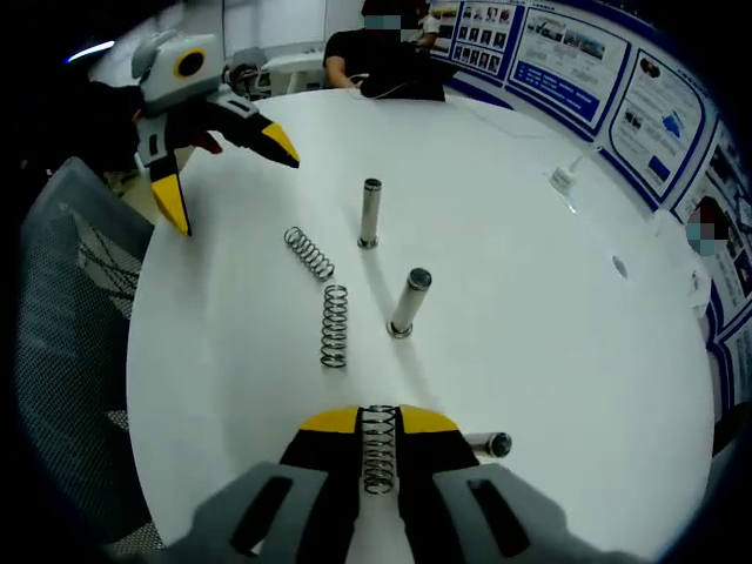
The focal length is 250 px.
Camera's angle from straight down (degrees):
34
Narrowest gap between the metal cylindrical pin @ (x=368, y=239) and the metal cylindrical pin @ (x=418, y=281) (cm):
6.5
